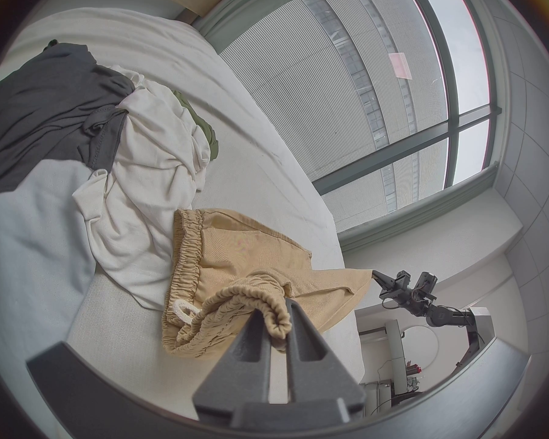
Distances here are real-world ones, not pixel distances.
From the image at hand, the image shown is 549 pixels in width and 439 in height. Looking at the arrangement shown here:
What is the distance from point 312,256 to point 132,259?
1.817 feet

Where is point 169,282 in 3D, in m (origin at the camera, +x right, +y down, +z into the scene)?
(-0.118, 0.070, 0.148)

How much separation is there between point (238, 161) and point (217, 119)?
138 mm

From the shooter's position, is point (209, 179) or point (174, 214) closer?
point (174, 214)

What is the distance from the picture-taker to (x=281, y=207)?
501 millimetres

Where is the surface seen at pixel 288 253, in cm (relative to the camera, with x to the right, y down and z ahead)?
(3.6, 9.1, 40.8)

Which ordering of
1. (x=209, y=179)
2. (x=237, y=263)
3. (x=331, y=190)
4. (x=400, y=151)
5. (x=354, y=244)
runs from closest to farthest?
(x=237, y=263) < (x=209, y=179) < (x=400, y=151) < (x=331, y=190) < (x=354, y=244)

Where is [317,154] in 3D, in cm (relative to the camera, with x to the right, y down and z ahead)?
(36.7, -55.9, 126.0)

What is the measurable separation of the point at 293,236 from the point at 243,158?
0.913 feet

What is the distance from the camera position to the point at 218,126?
35.9cm

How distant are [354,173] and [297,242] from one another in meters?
1.063

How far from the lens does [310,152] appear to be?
1.243m

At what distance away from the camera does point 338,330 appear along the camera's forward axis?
53.2cm

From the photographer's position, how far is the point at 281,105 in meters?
0.969

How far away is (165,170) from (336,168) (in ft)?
4.747

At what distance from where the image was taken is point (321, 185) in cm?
144.8

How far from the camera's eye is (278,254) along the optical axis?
35.8 cm

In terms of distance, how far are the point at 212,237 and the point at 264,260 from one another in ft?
0.444

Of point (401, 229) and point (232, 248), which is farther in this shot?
point (401, 229)

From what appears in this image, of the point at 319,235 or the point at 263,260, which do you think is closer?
the point at 263,260

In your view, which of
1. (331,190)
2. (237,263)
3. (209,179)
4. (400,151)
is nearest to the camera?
(237,263)

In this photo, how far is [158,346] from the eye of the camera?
11.1 centimetres

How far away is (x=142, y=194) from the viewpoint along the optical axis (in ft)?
0.435
